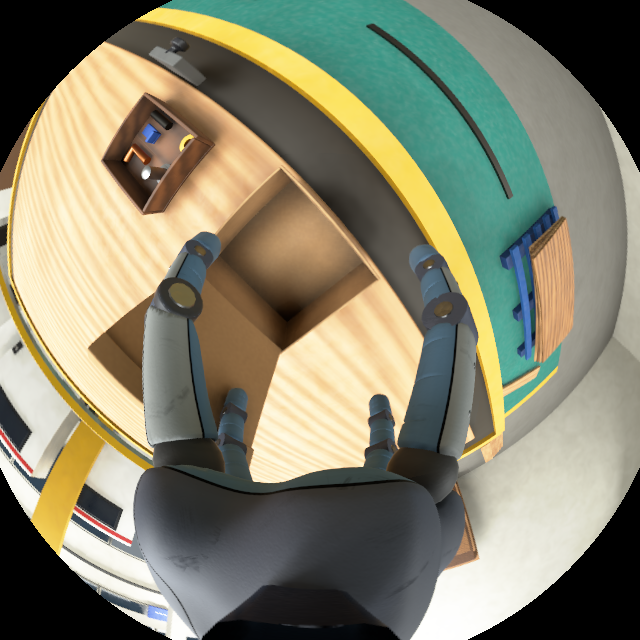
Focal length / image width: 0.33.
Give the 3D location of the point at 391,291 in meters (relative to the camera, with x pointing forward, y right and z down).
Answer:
(0.324, 0.114, -0.046)

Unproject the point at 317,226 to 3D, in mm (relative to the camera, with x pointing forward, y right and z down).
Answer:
(274, -3, -129)

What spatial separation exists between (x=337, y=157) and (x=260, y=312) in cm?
25.9

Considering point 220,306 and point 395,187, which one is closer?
point 220,306

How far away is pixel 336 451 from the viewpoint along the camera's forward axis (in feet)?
1.860

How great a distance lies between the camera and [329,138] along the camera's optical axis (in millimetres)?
233

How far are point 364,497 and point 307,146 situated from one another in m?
0.357

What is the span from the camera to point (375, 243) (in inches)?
12.33

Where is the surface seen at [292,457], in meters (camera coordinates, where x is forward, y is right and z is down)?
(0.591, -0.090, 0.450)

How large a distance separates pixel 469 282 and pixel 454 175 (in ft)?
3.335

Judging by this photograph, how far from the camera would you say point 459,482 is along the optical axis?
10.438ft

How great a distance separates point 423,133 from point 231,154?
1.134 metres

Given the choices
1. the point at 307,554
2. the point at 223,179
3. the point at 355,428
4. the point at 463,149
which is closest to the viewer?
the point at 307,554

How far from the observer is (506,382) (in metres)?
1.631

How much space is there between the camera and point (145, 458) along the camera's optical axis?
4.769ft

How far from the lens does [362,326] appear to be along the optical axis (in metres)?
0.355

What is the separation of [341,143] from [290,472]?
95.9 centimetres

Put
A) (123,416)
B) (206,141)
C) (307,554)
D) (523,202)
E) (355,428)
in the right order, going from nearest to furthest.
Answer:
(307,554), (206,141), (355,428), (123,416), (523,202)

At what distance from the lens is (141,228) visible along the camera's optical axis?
26.0 centimetres

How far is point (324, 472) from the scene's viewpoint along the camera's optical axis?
0.030 metres

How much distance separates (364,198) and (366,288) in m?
0.158

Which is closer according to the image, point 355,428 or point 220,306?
point 220,306

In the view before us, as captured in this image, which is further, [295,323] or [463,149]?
[463,149]
